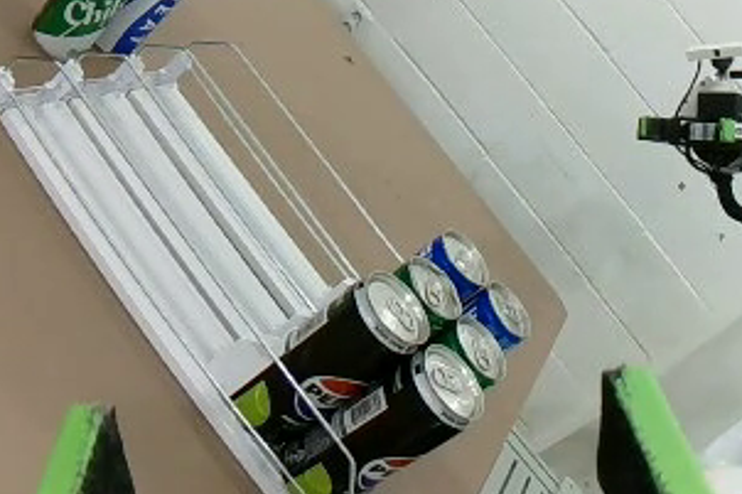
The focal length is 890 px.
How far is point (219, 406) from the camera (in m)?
0.57
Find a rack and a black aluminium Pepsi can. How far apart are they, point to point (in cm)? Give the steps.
Rack: at (207, 261), depth ≈ 66.3 cm
Black aluminium Pepsi can: at (345, 352), depth ≈ 52.2 cm
Gap in the image plane ≈ 11.6 cm
Depth gap = 66.3 - 52.2 = 14.1 cm
Distance = √(gap in the image plane² + depth gap²) = √(11.6² + 14.1²) = 18.3 cm
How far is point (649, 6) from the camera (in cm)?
203.8
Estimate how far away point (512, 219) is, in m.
2.19
